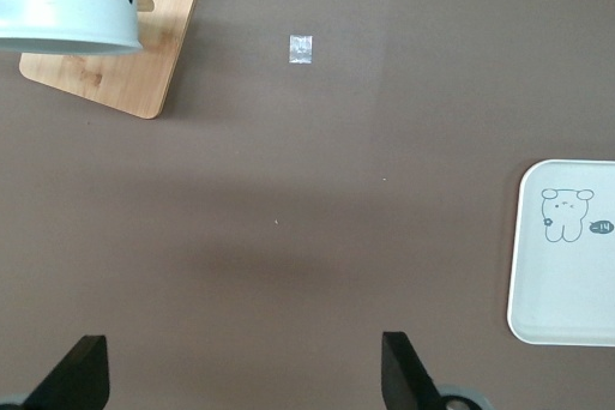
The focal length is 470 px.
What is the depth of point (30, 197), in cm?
53.2
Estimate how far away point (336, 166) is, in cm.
52.4
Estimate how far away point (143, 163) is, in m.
0.525
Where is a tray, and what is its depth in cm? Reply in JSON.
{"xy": [583, 279], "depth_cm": 53.7}
